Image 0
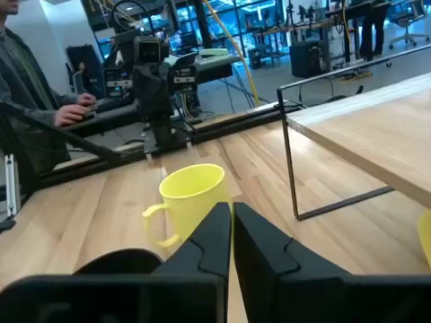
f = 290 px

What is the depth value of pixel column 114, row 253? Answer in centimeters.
19.9
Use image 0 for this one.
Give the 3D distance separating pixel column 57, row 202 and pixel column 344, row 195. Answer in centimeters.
58.2
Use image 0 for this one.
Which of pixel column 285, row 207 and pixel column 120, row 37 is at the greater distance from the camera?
pixel column 120, row 37
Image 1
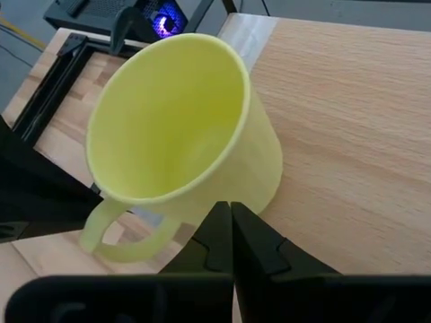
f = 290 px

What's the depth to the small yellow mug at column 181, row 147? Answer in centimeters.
19.8
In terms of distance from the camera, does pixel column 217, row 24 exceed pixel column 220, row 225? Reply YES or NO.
YES
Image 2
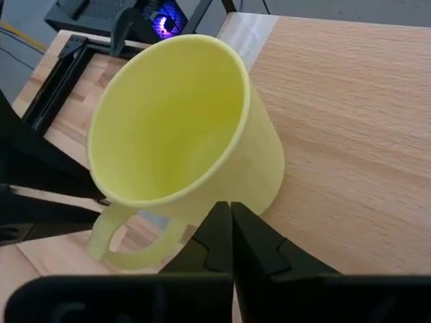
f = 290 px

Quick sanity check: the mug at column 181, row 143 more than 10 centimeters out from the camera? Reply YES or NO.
YES
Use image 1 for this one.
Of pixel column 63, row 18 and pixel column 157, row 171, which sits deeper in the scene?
pixel column 63, row 18
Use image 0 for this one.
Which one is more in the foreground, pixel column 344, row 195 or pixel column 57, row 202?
pixel column 344, row 195
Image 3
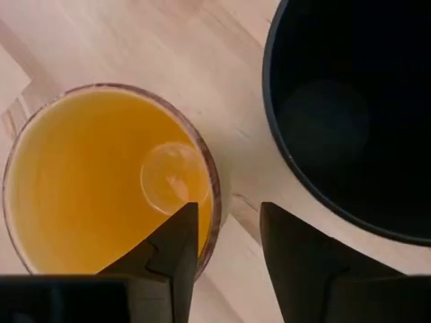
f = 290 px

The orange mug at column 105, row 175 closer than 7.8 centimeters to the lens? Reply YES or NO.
NO
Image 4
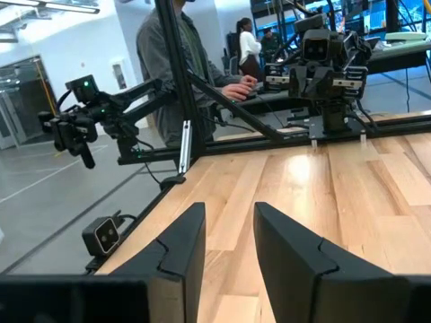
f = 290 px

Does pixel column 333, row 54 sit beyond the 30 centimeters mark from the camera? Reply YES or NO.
YES
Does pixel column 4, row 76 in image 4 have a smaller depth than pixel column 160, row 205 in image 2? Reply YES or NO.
NO
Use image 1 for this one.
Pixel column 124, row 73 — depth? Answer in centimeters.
15.5
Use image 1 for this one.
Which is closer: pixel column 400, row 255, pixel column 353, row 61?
pixel column 400, row 255
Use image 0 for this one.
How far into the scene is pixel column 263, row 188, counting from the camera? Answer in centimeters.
49.6
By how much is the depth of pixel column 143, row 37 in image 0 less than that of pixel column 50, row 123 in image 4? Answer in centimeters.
15.9
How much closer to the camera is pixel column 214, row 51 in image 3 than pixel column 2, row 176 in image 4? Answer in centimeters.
410.1
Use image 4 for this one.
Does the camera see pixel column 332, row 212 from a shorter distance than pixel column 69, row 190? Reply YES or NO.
YES
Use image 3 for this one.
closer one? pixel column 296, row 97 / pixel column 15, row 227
pixel column 15, row 227
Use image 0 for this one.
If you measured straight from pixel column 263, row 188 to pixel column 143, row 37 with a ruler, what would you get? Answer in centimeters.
37.0
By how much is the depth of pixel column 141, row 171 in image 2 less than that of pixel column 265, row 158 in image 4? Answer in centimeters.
54.5
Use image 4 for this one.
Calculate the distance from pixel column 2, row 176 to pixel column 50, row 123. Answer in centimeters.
456.9
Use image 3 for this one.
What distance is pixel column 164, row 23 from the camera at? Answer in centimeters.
20.6
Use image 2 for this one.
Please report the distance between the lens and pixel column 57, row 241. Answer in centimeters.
45.8
